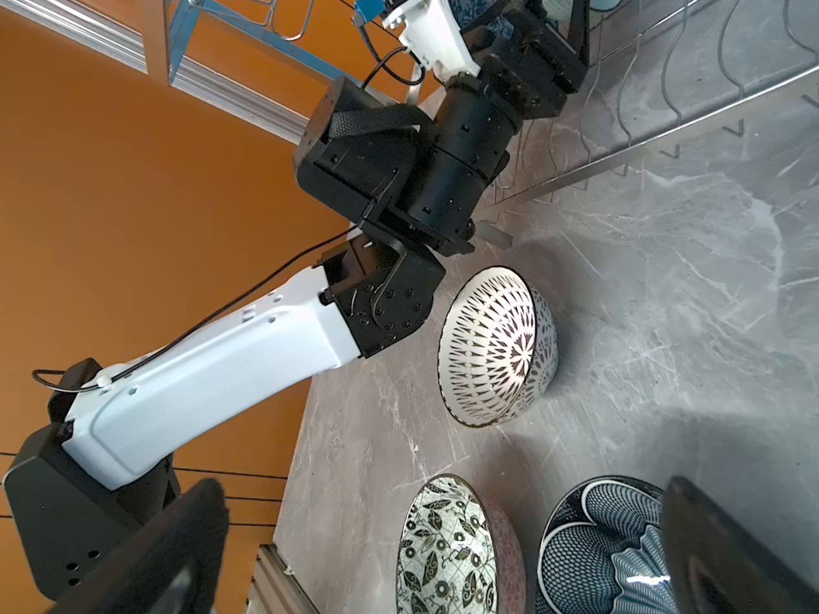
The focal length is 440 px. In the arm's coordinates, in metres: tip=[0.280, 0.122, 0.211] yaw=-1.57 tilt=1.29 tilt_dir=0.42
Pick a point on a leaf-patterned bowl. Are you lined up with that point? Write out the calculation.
Leaf-patterned bowl: at (458, 561)
Going straight down, the gripper lands at: (818, 544)
Gap right in the image ≈ -0.241 m
Gap up in the image ≈ -0.003 m
Image right, in the arm's axes = (cos(yaw), sin(yaw)) = (cos(-1.57), sin(-1.57)) = (0.001, -1.000)
Image up, in the arm's axes = (-sin(yaw), cos(yaw)) = (1.000, 0.001)
Move = gap right · image right + gap up · image up = -0.241 · (0.001, -1.000) + (-0.003) · (1.000, 0.001) = (-0.003, 0.241) m
Goal = tip + move = (0.280, 0.122) + (-0.003, 0.241) = (0.277, 0.363) m
Length of the move = √((-0.003)² + 0.241²) = 0.241 m
Lined up (within 0.02 m)? 0.241 ≥ 0.02, so no
